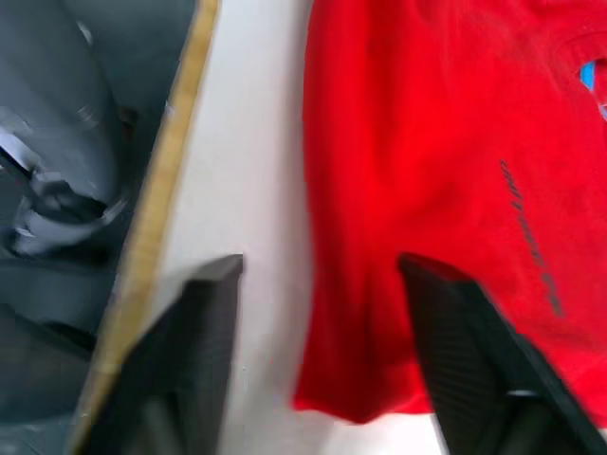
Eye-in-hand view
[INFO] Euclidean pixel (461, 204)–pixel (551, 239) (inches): 2
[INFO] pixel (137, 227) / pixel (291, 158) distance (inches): 2
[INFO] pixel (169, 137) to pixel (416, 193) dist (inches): 3
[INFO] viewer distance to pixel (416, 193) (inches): 5
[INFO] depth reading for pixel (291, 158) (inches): 5
